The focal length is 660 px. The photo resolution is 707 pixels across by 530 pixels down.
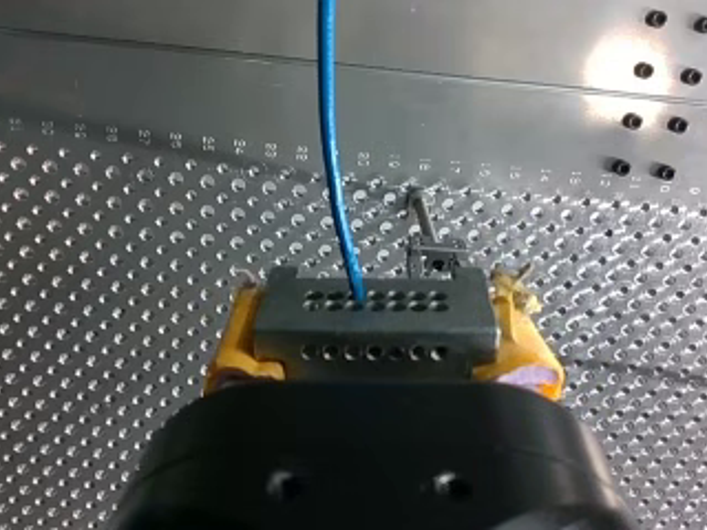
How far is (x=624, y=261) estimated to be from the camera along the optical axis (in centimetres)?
45.5

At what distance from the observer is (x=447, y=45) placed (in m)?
0.404

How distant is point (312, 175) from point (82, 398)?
0.244 meters

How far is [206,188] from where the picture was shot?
0.439 metres

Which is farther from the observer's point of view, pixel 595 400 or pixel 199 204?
pixel 595 400

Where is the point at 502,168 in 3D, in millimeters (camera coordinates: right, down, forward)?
(98, -63, 432)

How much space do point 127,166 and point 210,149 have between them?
0.184 ft

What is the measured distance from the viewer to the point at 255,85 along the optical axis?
414mm

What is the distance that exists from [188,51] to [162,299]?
168 millimetres

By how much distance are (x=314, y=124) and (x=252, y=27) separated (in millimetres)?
67

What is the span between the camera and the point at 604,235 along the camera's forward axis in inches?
17.63

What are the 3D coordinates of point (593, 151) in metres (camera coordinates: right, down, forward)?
(0.156, -0.074, 0.427)

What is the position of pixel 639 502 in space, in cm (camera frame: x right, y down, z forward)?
(23.2, 19.2, 52.9)

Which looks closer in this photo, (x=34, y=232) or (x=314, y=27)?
(x=314, y=27)

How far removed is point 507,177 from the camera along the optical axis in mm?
434

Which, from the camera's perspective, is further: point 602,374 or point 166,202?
point 602,374

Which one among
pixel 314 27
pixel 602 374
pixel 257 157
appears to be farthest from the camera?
pixel 602 374

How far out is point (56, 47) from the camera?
40.8 cm

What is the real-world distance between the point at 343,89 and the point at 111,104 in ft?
0.475

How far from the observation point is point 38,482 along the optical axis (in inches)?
20.78

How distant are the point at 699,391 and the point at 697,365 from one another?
24 millimetres

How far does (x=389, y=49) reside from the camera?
0.406 meters

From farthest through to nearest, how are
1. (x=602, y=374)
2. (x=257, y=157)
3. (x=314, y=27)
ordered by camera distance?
(x=602, y=374)
(x=257, y=157)
(x=314, y=27)
